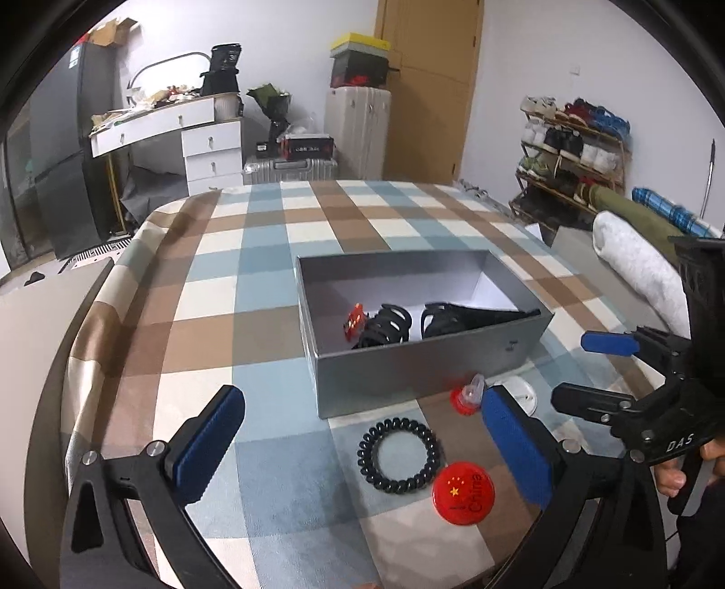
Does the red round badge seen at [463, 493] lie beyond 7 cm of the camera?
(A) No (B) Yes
B
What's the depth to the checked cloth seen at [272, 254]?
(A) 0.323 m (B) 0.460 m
A
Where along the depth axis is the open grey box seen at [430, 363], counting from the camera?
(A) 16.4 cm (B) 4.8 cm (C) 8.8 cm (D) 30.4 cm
A
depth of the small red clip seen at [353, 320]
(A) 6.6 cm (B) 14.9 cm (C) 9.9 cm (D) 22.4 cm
D
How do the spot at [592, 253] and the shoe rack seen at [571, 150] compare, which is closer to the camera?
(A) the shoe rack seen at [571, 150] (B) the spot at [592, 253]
B
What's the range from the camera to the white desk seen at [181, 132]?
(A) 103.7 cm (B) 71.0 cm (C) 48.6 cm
A
